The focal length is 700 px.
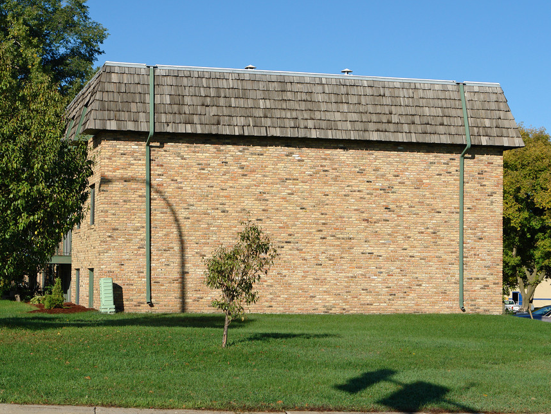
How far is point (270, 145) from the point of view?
24730 millimetres

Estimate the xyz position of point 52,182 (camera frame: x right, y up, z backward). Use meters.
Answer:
(-5.38, 0.59, -16.78)

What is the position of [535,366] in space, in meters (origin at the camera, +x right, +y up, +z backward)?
(5.05, -3.09, -13.57)

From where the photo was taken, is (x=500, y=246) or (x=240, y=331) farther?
(x=500, y=246)

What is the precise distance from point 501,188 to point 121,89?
14500 millimetres

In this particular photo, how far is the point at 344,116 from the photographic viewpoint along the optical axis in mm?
25261

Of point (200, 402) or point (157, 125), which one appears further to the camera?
point (157, 125)

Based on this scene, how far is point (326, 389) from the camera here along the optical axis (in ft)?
34.0

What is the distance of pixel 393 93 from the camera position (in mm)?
25925

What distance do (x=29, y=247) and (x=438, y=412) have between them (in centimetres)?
1052

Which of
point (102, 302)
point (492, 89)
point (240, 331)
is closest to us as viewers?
point (240, 331)

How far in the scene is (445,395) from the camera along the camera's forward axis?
34.5ft

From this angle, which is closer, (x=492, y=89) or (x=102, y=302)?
(x=102, y=302)

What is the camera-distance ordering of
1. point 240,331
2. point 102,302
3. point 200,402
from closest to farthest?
point 200,402, point 240,331, point 102,302

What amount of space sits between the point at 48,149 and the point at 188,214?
8.32m

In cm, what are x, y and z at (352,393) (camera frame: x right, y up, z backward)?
(112, -273, -1022)

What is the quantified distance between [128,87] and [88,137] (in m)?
2.19

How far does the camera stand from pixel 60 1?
44405mm

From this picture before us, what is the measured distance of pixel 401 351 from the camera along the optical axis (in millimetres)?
14605

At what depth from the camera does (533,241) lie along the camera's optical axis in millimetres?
50077

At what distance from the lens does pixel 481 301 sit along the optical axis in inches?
1021

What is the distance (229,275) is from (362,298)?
1156cm

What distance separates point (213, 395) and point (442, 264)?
17.3m
